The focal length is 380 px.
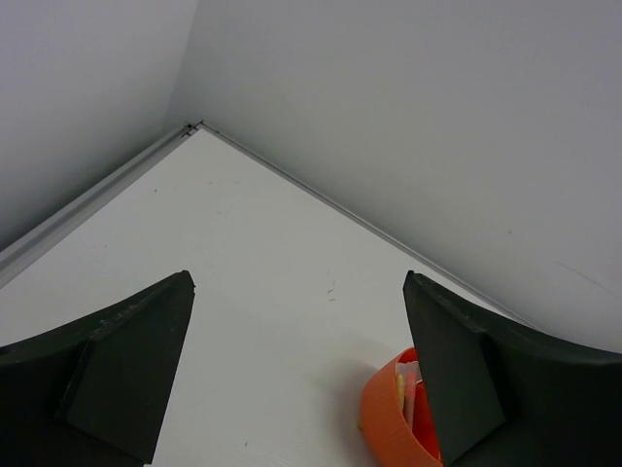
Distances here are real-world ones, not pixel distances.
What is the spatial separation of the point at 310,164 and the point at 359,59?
23.3 cm

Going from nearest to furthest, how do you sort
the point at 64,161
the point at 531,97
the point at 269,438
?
1. the point at 269,438
2. the point at 64,161
3. the point at 531,97

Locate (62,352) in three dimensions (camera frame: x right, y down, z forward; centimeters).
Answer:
(-4.9, 2.3, 7.4)

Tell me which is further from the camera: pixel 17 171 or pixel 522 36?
pixel 522 36

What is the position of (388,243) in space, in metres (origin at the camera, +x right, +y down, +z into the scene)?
(0.154, 0.020, 0.798)

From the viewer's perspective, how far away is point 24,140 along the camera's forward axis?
459 mm

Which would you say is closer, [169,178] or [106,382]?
[106,382]

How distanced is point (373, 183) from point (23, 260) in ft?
2.008

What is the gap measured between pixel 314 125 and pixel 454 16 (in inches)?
12.02

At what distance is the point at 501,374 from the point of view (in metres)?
0.075

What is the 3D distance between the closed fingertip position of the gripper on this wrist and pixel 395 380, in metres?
0.346

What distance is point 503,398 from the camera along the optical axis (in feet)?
0.242

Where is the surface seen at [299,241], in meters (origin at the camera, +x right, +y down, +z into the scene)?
(-0.026, 0.014, 0.668)

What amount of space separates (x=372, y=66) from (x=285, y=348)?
1.655 feet

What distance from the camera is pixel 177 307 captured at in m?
0.134

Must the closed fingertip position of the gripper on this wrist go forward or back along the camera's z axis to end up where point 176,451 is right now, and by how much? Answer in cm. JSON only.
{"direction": "forward", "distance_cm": 22.1}

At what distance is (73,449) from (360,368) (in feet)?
1.662

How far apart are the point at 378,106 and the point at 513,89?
0.763 feet

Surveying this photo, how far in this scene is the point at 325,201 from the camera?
0.796 metres

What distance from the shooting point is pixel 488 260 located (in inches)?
33.90

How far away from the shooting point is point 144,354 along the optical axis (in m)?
0.107

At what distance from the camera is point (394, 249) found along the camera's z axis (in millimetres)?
793

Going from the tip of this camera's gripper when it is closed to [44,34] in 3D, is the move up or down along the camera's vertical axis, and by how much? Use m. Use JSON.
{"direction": "up", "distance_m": 0.231}

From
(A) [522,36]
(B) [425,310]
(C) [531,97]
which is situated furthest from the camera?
(C) [531,97]

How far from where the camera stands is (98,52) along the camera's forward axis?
19.60 inches

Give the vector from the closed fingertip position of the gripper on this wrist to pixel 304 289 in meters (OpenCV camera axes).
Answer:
(-0.009, 0.068, 0.449)

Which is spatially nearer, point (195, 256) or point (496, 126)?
point (195, 256)
